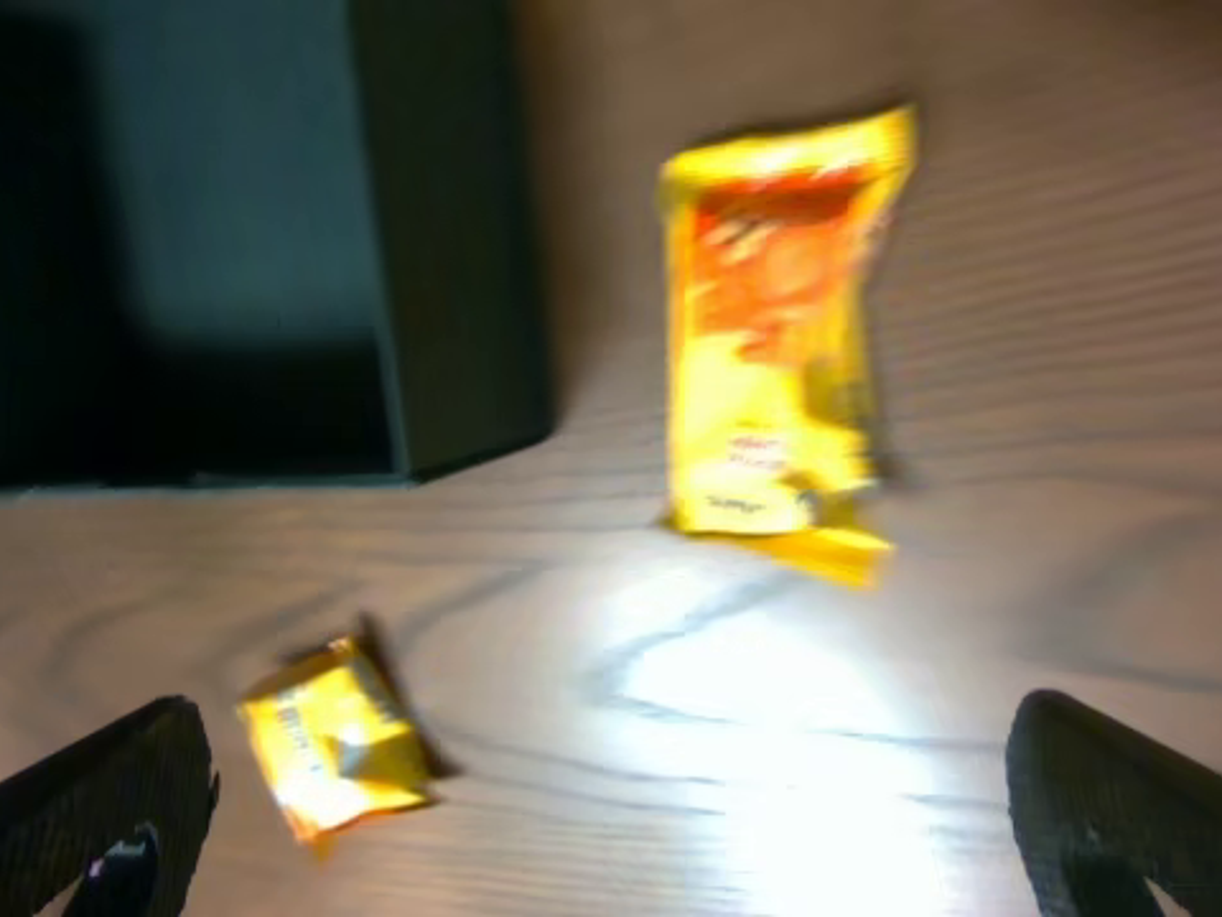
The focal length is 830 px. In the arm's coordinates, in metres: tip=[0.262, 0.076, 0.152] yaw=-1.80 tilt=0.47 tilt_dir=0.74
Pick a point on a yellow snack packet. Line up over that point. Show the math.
Yellow snack packet: pixel (775, 202)
Spot straight below the gripper: (797, 509)
Gap right in the picture ≈ -0.011 m
Gap up in the picture ≈ 0.079 m
Picture right, in the arm's axes = (cos(yaw), sin(yaw)) = (cos(-1.80), sin(-1.80)) = (-0.227, -0.974)
Picture up, in the arm's axes = (-sin(yaw), cos(yaw)) = (0.974, -0.227)
Move = gap right × picture right + gap up × picture up = -0.011 × (-0.227, -0.974) + 0.079 × (0.974, -0.227) = (0.079, -0.007) m
Target = tip + move = (0.262, 0.076) + (0.079, -0.007) = (0.341, 0.069) m
Distance to move = √(0.079² + (-0.007)²) = 0.079 m
Lined up before the move (within 0.02 m)? 0.079 ≥ 0.02, so no
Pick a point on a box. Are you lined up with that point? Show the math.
Box: pixel (210, 177)
Spot straight below the gripper: (797, 509)
Gap right in the picture ≈ -0.230 m
Gap up in the picture ≈ 0.100 m
Picture right, in the arm's axes = (cos(yaw), sin(yaw)) = (cos(-1.80), sin(-1.80)) = (-0.227, -0.974)
Picture up, in the arm's axes = (-sin(yaw), cos(yaw)) = (0.974, -0.227)
Move = gap right × picture right + gap up × picture up = -0.230 × (-0.227, -0.974) + 0.100 × (0.974, -0.227) = (0.150, 0.201) m
Target = tip + move = (0.262, 0.076) + (0.150, 0.201) = (0.412, 0.277) m
Distance to move = √(0.150² + 0.201²) = 0.251 m
Lined up (within 0.02 m)? 0.251 ≥ 0.02, so no
